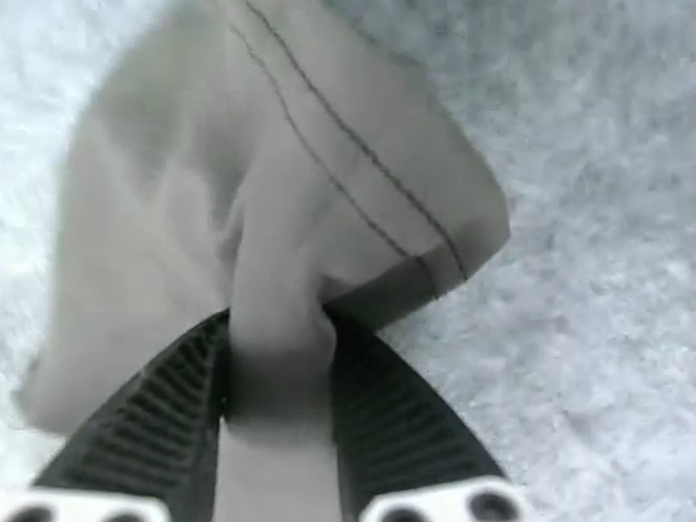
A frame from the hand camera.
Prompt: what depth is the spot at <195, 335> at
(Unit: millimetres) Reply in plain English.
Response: I'd say 121 millimetres.

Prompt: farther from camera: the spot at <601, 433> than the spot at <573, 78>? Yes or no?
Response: Yes

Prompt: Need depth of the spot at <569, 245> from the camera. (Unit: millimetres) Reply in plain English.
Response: Its depth is about 161 millimetres.

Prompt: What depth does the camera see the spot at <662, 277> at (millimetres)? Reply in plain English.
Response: It's 156 millimetres away.

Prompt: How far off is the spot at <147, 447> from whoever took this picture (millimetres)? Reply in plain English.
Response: I'd estimate 88 millimetres.

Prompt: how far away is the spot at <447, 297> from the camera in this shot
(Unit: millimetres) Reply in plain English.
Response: 177 millimetres, roughly.

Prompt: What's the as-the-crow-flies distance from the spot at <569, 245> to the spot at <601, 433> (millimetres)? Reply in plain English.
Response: Somewhere around 59 millimetres.

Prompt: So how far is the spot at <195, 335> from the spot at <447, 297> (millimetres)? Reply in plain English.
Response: About 85 millimetres apart.

